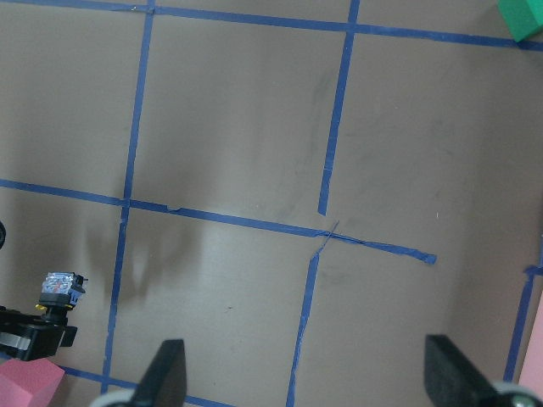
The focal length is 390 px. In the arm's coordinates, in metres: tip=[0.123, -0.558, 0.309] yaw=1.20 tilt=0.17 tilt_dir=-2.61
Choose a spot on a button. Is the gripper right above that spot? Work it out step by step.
Button: pixel (58, 289)
Where the gripper would land: (321, 253)
Gap right in the image ≈ -0.250 m
Gap up in the image ≈ -0.019 m
Image right, in the arm's axes = (cos(yaw), sin(yaw)) = (cos(1.20), sin(1.20)) = (0.362, 0.932)
Image up, in the arm's axes = (-sin(yaw), cos(yaw)) = (-0.932, 0.362)
Move = gap right * image right + gap up * image up = -0.250 * (0.362, 0.932) + (-0.019) * (-0.932, 0.362) = (-0.073, -0.240) m
New position = tip + move = (0.123, -0.558) + (-0.073, -0.240) = (0.050, -0.798) m
Length of the move = sqrt((-0.073)^2 + (-0.240)^2) = 0.251 m
Lined up (within 0.02 m)? 0.251 >= 0.02, so no
